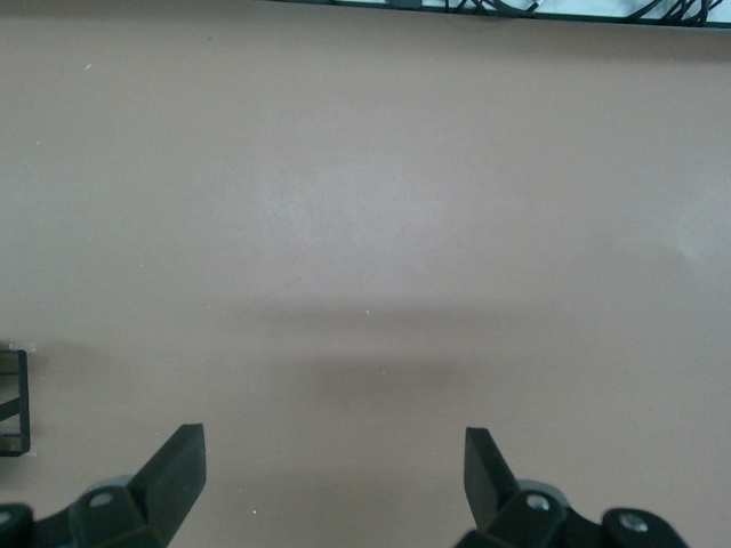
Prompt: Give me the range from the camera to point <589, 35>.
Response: The camera is 546mm from point <589, 35>.

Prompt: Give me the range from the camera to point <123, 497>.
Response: The camera is 110mm from point <123, 497>.

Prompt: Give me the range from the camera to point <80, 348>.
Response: The camera is 551mm from point <80, 348>.

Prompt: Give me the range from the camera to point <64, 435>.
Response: The camera is 557mm from point <64, 435>.

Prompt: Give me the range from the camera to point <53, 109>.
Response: The camera is 533mm from point <53, 109>.

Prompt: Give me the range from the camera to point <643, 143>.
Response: The camera is 554mm from point <643, 143>.

